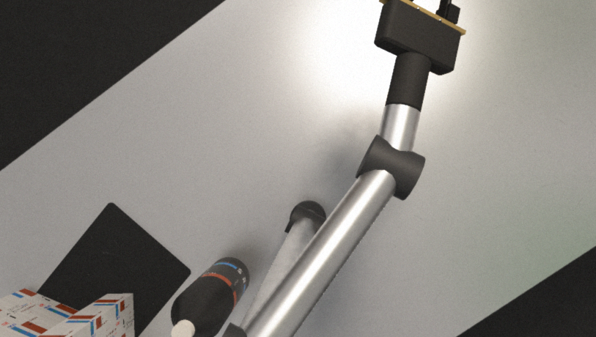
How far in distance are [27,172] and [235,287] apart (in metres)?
0.54

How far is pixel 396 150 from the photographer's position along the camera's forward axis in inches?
20.20

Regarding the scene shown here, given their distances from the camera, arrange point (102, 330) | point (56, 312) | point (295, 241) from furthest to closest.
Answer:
point (56, 312)
point (102, 330)
point (295, 241)

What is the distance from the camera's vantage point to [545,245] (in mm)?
920

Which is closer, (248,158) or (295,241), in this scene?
(295,241)

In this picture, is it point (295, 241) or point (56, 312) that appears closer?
point (295, 241)

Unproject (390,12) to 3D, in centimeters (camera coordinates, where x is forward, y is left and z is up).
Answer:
(52.9, -10.6, 18.0)

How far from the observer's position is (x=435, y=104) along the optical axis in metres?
0.93

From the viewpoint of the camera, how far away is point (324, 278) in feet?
1.49

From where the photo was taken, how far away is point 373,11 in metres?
0.93

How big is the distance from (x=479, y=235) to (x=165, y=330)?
68.8 cm

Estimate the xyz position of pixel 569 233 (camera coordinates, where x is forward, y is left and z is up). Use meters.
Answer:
(0.916, -0.543, -0.130)

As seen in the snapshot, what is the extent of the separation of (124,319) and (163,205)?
0.25 metres

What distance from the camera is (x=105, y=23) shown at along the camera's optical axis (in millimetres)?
1616

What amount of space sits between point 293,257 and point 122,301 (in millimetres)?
479

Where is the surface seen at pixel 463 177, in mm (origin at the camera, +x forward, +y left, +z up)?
(928, -335, -19)

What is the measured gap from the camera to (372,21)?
0.93 m

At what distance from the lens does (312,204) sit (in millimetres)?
916

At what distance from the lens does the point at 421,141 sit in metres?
0.93

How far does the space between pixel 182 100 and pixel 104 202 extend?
0.918 ft

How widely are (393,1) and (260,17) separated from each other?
1.557ft

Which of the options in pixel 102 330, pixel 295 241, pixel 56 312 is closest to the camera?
pixel 295 241
